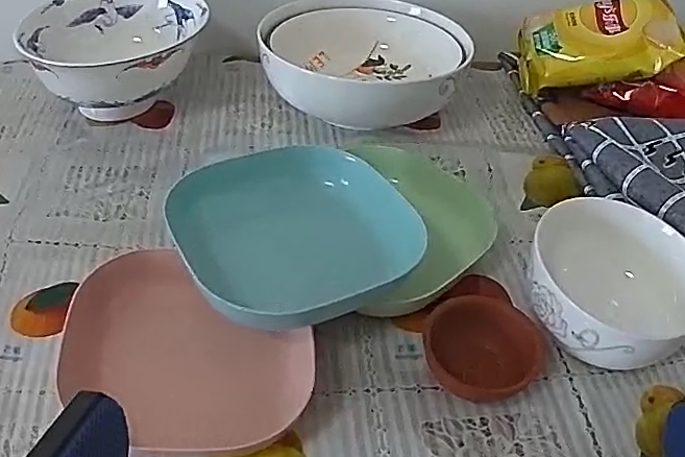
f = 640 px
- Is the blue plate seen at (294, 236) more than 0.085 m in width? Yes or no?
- Yes
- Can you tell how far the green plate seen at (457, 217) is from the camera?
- ~0.453 m
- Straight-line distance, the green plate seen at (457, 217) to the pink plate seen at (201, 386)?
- ~0.213 m
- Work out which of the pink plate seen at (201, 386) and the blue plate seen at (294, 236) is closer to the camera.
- The pink plate
